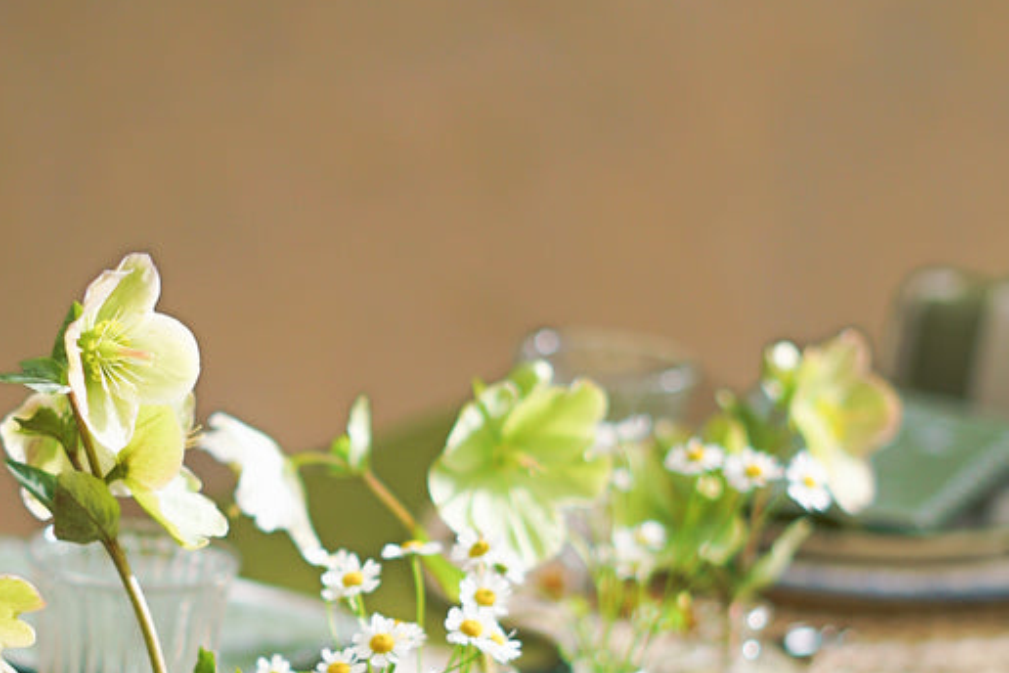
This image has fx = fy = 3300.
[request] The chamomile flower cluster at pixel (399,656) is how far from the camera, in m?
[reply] 1.06m
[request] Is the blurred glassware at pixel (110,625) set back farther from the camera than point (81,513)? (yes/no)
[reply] yes
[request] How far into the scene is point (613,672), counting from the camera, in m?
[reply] 1.34m
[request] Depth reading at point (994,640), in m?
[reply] 1.68m
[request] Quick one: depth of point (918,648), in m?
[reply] 1.66m
